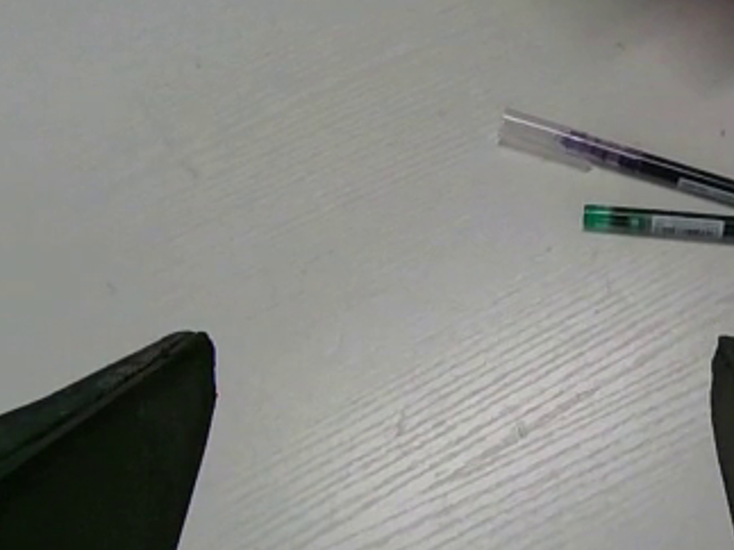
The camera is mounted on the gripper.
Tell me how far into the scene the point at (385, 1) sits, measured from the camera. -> 18 in
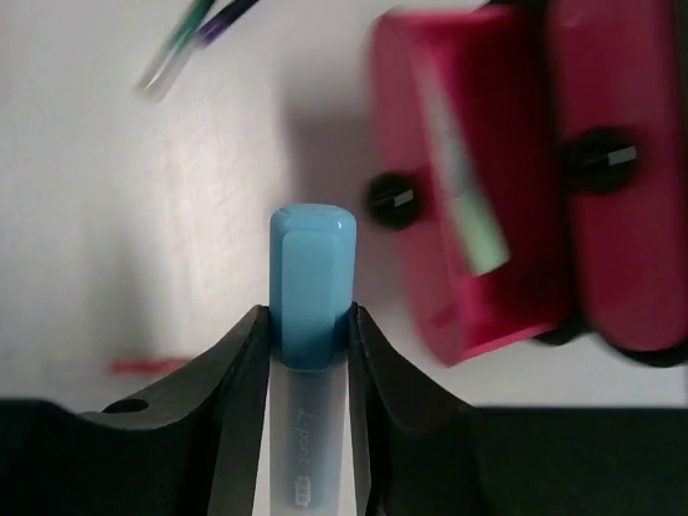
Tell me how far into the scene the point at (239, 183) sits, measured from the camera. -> 12 in
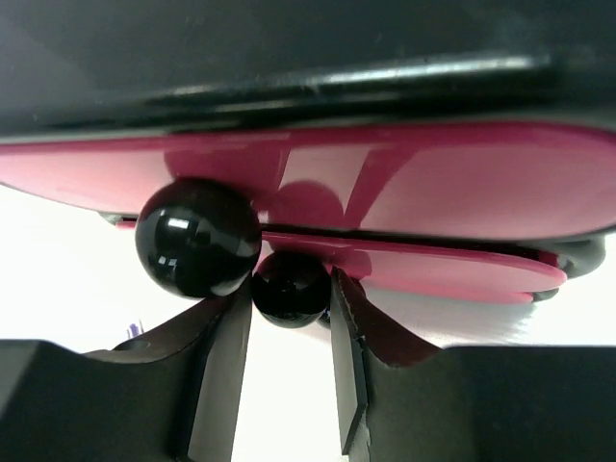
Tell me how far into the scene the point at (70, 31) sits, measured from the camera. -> 3 in
